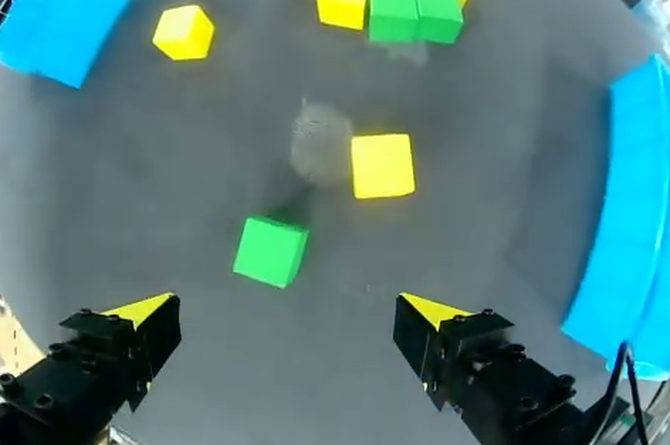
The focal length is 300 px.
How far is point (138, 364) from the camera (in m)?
0.068
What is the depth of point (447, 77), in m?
0.163
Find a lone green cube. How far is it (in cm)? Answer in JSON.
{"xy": [271, 251], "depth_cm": 14.6}
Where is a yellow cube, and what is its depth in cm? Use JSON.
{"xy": [383, 165], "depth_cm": 13.9}
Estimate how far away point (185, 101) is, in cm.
19.2
